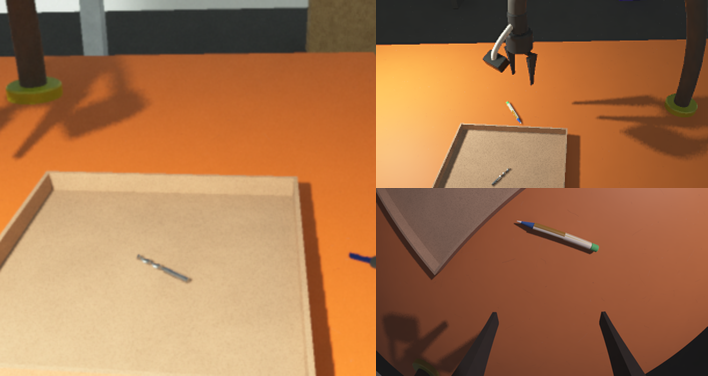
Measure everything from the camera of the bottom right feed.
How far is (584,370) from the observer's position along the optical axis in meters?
0.33

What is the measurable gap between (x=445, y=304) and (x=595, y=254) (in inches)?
10.39

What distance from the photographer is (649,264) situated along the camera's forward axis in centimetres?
22.0

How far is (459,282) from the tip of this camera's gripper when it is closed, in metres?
0.19

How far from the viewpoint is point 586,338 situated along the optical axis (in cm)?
28.3

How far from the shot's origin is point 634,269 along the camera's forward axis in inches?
8.87

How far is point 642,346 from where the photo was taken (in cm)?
29.7

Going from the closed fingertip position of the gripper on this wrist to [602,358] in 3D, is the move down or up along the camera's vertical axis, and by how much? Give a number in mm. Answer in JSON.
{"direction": "down", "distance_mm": 137}

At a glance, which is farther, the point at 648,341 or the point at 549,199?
the point at 648,341

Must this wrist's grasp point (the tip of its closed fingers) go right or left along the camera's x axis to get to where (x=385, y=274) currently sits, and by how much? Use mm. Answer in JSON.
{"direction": "left", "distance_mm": 337}

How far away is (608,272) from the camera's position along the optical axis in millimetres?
228

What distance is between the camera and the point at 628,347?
29.7 centimetres

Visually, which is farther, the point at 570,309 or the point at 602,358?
the point at 602,358

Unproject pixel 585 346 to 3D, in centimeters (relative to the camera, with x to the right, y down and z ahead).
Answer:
(8.4, 12.4, 29.3)

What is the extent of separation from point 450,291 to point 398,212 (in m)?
0.17

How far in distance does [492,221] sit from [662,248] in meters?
0.26

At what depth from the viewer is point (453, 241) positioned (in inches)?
8.28

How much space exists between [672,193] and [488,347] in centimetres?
29.9

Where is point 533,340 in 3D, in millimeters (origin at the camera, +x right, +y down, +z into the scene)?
(-15, 106, 288)

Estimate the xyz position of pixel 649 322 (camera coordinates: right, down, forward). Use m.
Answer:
(0.210, 0.079, 0.269)

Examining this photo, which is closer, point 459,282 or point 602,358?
point 459,282

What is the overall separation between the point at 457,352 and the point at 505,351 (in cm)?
11.9

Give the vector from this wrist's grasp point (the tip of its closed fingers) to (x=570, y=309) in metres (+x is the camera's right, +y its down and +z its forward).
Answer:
(0.039, 0.017, 0.140)

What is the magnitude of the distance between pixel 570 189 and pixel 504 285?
162mm

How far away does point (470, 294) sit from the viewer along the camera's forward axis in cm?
25.0
